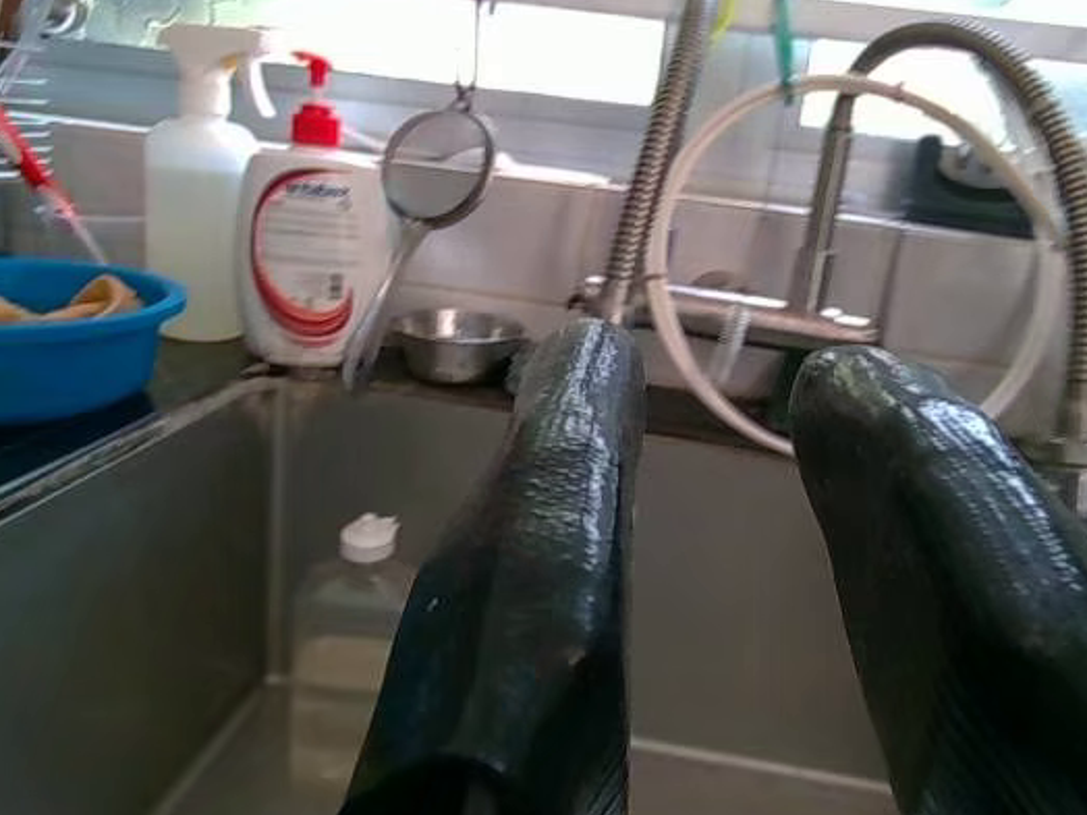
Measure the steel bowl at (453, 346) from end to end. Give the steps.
True size ≈ 7.0 cm
Edge pixels: (401, 346), (517, 346)
Apparent size = 517 − 401 = 116 px
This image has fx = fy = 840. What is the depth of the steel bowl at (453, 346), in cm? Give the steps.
Depth = focal length × true size / apparent size = 840 × 7.0 / 116 = 50.7 cm
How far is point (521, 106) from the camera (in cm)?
61.3
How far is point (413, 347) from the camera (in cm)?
51.0
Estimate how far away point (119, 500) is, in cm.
38.3
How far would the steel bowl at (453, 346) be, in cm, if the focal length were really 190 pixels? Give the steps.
Depth = focal length × true size / apparent size = 190 × 7.0 / 116 = 11.5 cm
